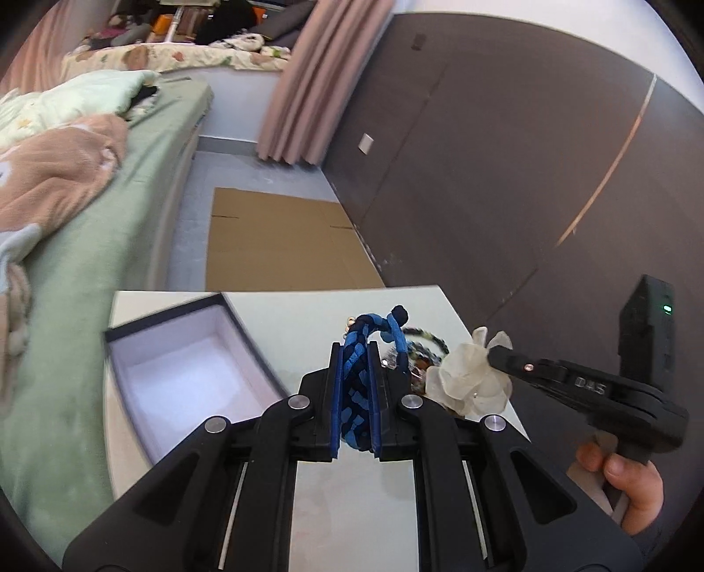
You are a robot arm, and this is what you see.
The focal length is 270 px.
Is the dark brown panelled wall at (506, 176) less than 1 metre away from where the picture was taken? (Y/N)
Y

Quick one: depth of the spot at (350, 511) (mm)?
Depth: 162 millimetres.

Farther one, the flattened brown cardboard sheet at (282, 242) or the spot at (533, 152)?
The flattened brown cardboard sheet at (282, 242) is further away.

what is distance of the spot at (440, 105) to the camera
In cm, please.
That's 83.6 centimetres.

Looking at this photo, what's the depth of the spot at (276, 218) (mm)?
The spot at (276, 218) sits about 1150 millimetres away.

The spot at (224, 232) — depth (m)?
0.965 metres from the camera.

